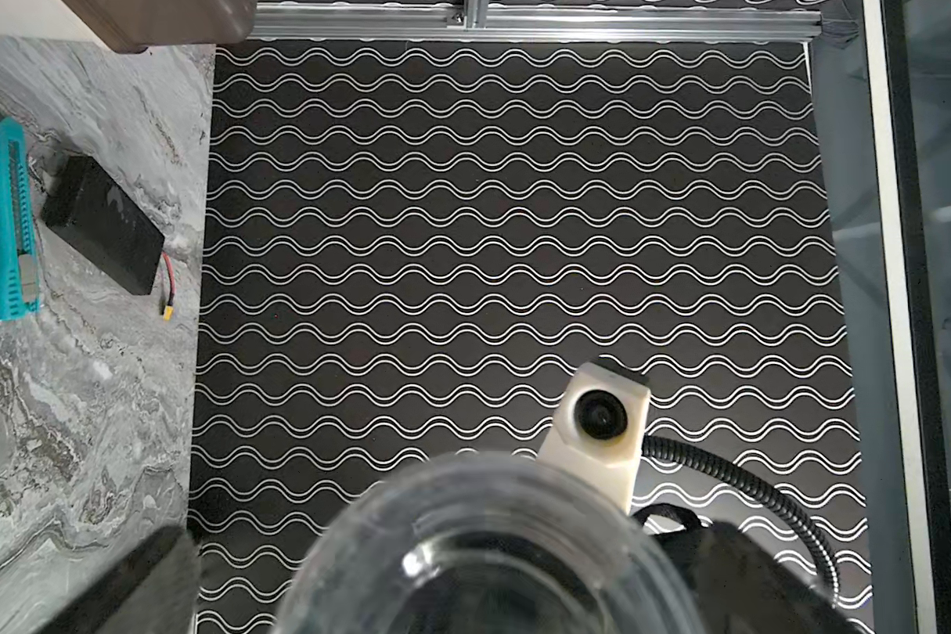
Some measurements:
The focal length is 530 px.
Which one is deeper in the image, the teal utility knife or the black battery pack? Answer in a sentence.
Of the black battery pack and the teal utility knife, the one sitting further away is the black battery pack.
Width of the black battery pack please. Use mm. Answer in a sentence.
The span of the black battery pack from edge to edge is 64 mm.
